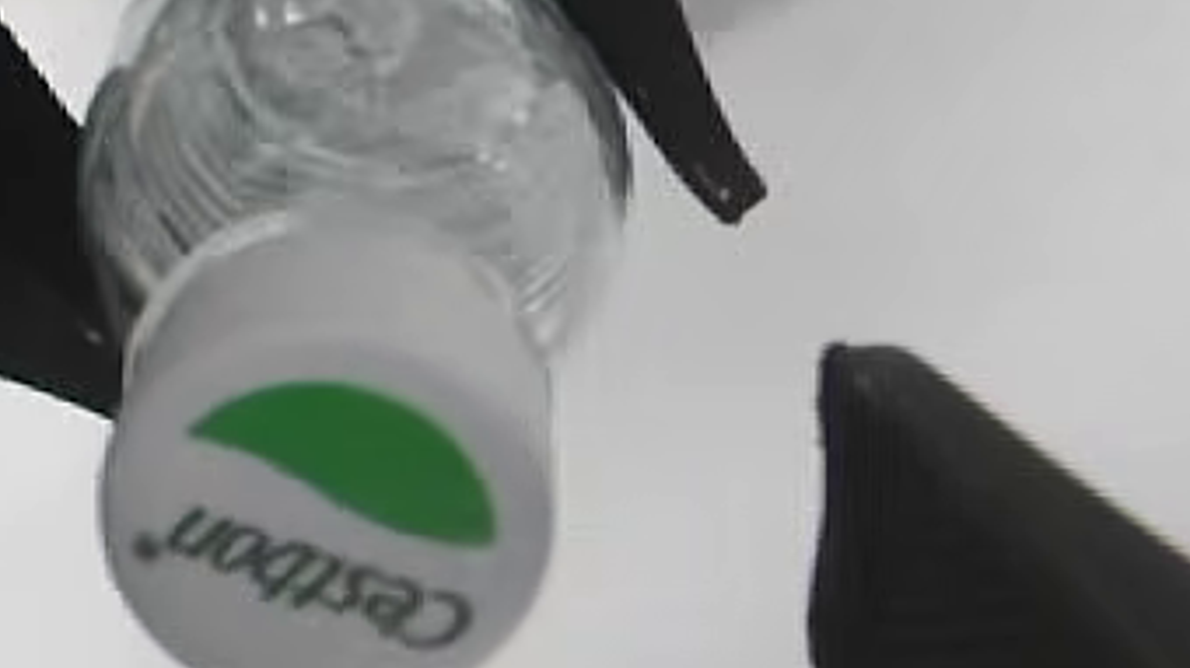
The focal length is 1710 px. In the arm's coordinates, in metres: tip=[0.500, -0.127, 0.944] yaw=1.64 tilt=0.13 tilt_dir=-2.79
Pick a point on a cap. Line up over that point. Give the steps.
Cap: pixel (327, 508)
Where the gripper would land: (334, 495)
Error right in the image ≈ 0.000 m
Error up in the image ≈ 0.006 m
Image right, in the arm's axes = (cos(yaw), sin(yaw)) = (cos(1.64), sin(1.64)) = (-0.069, 0.998)
Image up, in the arm's axes = (-sin(yaw), cos(yaw)) = (-0.998, -0.069)
Move = error right × image right + error up × image up = 0.000 × (-0.069, 0.998) + 0.006 × (-0.998, -0.069) = (-0.006, 0.000) m
Target = tip + move = (0.500, -0.127) + (-0.006, 0.000) = (0.494, -0.127) m
Distance to move = √((-0.006)² + 0.000²) = 0.006 m
Lined up to begin with (within 0.02 m)? 0.006 < 0.02, so yes
